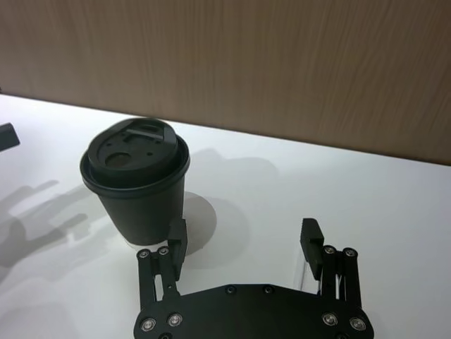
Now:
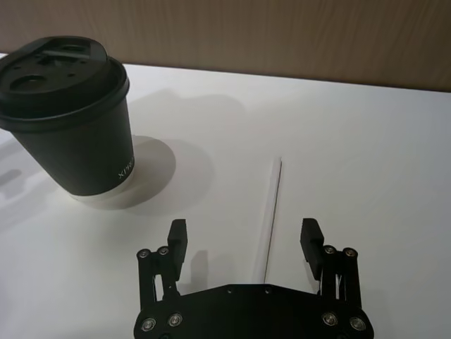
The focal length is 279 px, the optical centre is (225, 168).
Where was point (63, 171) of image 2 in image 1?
[129, 226]
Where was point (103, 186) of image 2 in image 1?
[157, 239]
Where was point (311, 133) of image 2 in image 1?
[339, 202]
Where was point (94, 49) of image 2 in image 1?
[167, 132]
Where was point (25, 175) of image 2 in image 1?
[91, 219]
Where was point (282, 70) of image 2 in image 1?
[315, 138]
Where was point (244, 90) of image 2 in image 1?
[279, 155]
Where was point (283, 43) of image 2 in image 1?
[317, 116]
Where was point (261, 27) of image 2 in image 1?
[298, 102]
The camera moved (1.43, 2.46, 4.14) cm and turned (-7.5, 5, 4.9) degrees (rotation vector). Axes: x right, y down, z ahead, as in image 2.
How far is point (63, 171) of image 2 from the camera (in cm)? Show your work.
Same point in image 1: (129, 226)
Lens distortion: small
Corrected for the turn = (129, 226) rotated by (7.5, -5, -4.9) degrees = (107, 199)
Disparity in x = 107 − 63 = 44 px
Pixels from centre = 107 − 225 = -118 px
Depth = (focal length × move right − pixels from centre × move ahead) ÷ disparity = (279 × 1.43 − (-118) × 4.14) ÷ 44 = (398.97 − (-488.52)) ÷ 44 = 887.49 ÷ 44 = 20.2 cm
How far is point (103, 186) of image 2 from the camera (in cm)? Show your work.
Same point in image 1: (157, 239)
Lens distortion: small
Corrected for the turn = (157, 239) rotated by (7.5, -5, -4.9) degrees = (138, 209)
Disparity in x = 138 − 103 = 35 px
Pixels from centre = 138 − 225 = -87 px
Depth = (focal length × move right − pixels from centre × move ahead) ÷ disparity = (279 × 1.43 − (-87) × 4.14) ÷ 35 = (398.97 − (-360.18)) ÷ 35 = 759.15 ÷ 35 = 21.7 cm
